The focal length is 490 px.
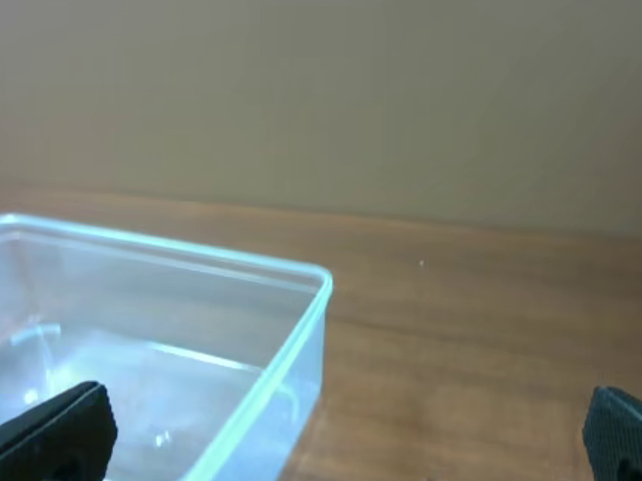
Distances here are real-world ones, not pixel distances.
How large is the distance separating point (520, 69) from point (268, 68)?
29.6 centimetres

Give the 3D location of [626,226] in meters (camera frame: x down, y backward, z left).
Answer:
(-0.017, -0.553, -0.362)

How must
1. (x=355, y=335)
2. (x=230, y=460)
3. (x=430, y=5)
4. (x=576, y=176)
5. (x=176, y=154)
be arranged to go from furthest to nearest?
(x=176, y=154)
(x=576, y=176)
(x=430, y=5)
(x=355, y=335)
(x=230, y=460)

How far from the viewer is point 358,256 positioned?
0.547m

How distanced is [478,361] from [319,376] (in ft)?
0.437

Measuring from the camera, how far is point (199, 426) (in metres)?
0.343

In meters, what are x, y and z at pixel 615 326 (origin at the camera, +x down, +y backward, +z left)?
(0.077, -0.415, -0.261)

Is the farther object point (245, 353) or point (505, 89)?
point (505, 89)

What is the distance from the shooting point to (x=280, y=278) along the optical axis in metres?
0.337

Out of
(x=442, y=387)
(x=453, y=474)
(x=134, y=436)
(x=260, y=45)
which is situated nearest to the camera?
(x=453, y=474)

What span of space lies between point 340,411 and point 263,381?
0.125 m

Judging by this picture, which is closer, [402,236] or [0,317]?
[0,317]

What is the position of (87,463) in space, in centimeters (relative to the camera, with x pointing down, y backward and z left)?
(4.0, -9.0, 4.1)

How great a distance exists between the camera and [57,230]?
1.336ft

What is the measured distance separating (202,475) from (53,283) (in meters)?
0.311

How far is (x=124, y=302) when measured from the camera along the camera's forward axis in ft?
1.368

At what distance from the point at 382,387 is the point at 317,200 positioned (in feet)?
1.120

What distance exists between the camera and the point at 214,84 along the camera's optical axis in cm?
63.1

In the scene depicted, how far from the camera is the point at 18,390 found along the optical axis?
384mm

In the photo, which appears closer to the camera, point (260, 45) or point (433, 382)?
point (433, 382)

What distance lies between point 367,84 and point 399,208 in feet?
0.529

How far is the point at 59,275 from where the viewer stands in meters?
0.432

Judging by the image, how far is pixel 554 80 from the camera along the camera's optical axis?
19.97 inches
